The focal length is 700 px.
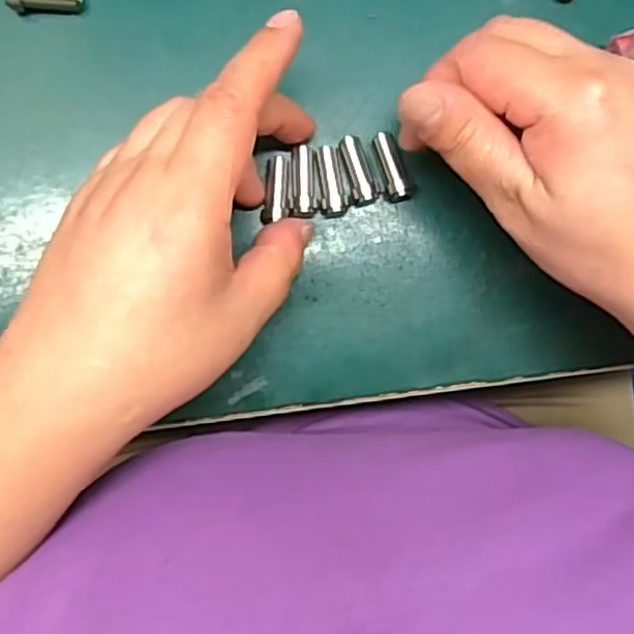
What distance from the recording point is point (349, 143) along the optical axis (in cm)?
27.1

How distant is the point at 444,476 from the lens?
0.803ft

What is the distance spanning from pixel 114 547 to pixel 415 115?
162 millimetres

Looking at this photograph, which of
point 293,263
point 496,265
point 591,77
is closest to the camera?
point 591,77

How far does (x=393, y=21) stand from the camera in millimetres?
276

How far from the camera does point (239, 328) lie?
233mm

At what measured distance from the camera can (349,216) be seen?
278 millimetres

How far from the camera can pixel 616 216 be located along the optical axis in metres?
0.206

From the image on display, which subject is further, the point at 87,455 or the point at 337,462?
the point at 337,462

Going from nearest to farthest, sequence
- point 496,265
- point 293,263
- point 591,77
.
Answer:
point 591,77 → point 293,263 → point 496,265

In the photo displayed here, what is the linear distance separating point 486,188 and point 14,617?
0.621 ft

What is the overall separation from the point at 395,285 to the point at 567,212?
8.6cm

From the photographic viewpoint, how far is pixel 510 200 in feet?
0.726

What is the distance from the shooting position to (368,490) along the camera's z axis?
24.0cm

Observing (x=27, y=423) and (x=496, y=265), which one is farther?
(x=496, y=265)

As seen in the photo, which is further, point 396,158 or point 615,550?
point 396,158

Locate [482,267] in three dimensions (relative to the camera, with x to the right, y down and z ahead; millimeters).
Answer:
(68, -20, 281)

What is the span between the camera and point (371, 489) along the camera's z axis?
0.241 m

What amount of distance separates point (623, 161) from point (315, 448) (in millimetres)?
145

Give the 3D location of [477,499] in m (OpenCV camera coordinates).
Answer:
(0.053, 0.060, 0.234)

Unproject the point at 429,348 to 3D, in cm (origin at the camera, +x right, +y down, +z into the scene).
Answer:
(4.6, 1.2, 28.1)

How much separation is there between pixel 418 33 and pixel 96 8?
129 millimetres

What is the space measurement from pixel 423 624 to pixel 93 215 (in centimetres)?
15.2
